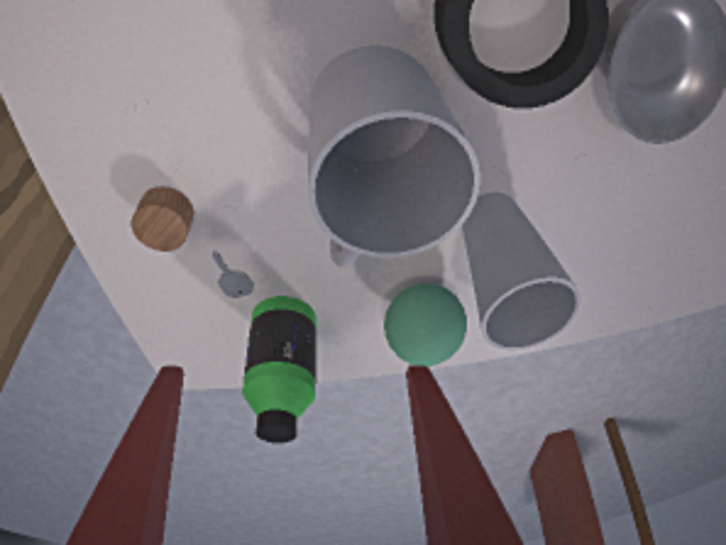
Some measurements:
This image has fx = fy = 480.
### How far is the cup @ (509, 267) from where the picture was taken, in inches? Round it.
11

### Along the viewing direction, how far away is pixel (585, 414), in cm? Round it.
208

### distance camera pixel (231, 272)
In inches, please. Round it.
15

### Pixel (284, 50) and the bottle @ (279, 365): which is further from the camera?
bottle @ (279, 365)

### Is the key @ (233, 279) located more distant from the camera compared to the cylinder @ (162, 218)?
yes

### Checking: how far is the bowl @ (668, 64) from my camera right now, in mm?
272

